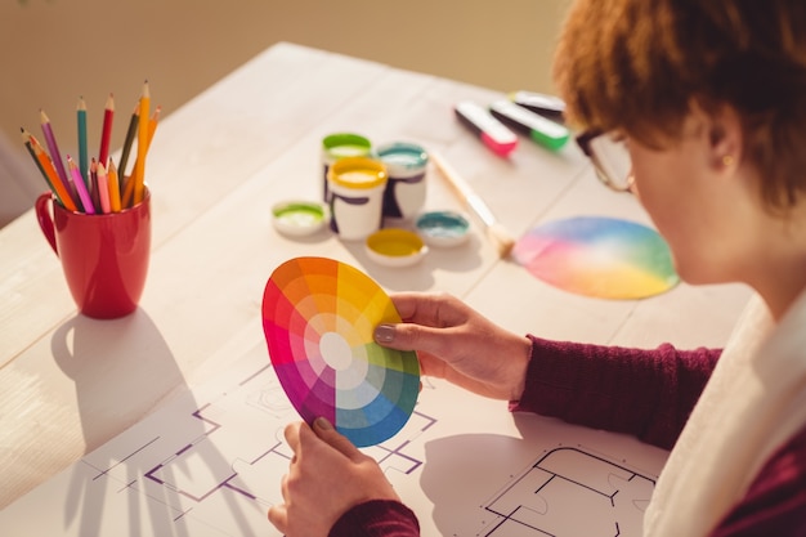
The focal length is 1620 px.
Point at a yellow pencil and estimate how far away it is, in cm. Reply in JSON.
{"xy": [142, 146], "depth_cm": 140.0}
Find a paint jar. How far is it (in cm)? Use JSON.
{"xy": [356, 196], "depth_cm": 155.4}
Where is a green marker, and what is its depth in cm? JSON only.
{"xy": [531, 124], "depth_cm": 178.7}
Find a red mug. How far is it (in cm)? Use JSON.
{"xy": [101, 254], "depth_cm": 141.1}
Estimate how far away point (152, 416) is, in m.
1.319
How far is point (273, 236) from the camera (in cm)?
158.0
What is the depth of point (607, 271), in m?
1.550
